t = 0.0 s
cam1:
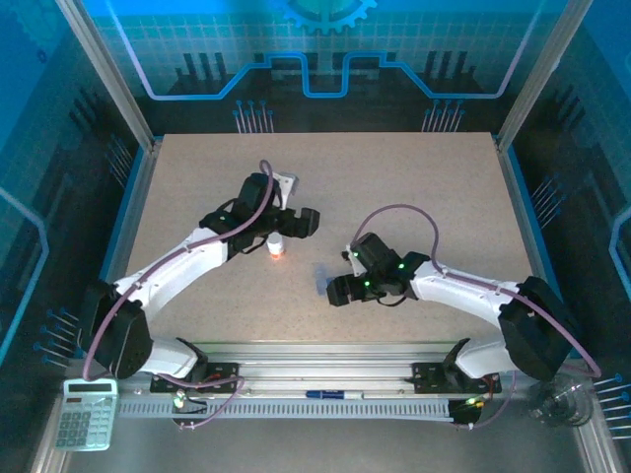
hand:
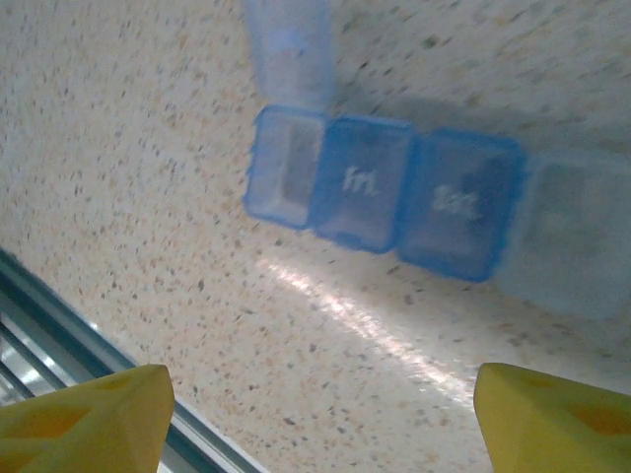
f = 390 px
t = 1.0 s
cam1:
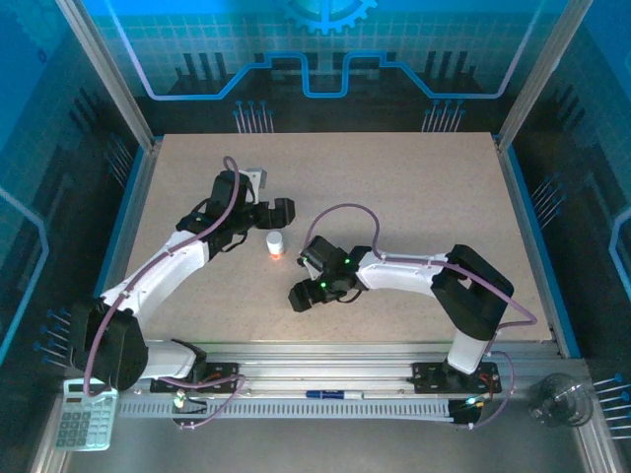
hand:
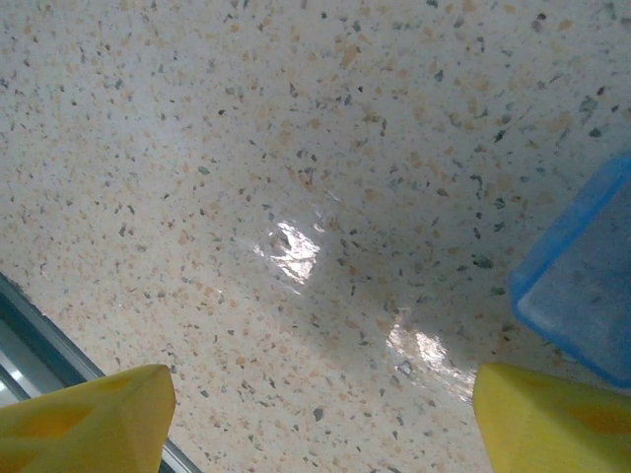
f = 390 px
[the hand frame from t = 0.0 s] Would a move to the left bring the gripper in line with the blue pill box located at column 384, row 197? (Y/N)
N.
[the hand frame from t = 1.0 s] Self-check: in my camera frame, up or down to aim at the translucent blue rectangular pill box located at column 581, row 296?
Up.
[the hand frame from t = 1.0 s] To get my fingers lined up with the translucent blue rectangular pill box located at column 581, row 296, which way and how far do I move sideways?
Right by 6.0 centimeters.
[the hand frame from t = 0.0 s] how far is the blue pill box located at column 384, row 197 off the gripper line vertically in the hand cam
Up by 3.2 centimeters.
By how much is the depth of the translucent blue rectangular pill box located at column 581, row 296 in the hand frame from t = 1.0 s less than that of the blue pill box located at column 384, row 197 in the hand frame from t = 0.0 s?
3.0 centimeters.
